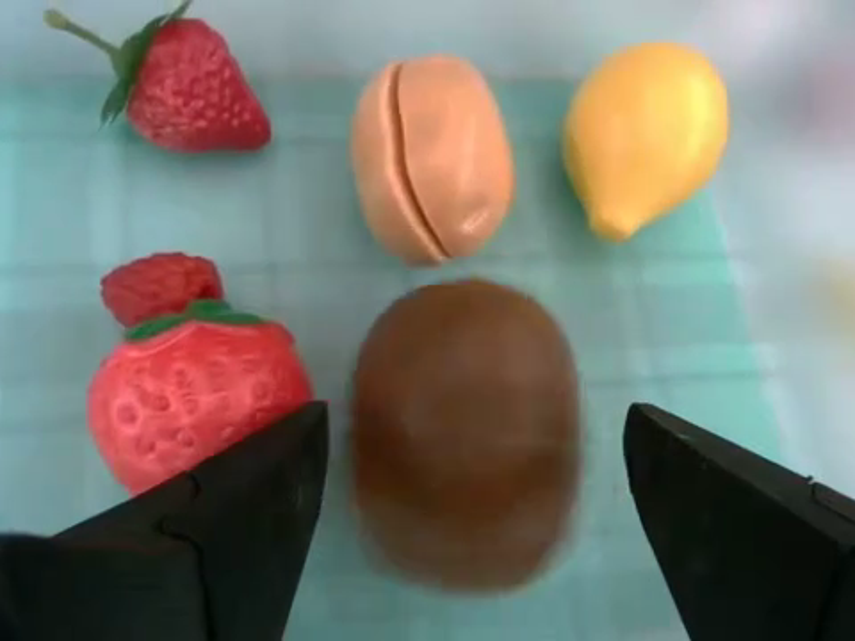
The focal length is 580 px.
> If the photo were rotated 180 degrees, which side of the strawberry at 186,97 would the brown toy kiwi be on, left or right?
Left
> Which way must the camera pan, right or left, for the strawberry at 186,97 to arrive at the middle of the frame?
Left
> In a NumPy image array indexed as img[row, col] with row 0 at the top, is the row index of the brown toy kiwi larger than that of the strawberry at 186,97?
Yes
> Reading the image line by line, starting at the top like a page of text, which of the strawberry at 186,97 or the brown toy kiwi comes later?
The brown toy kiwi
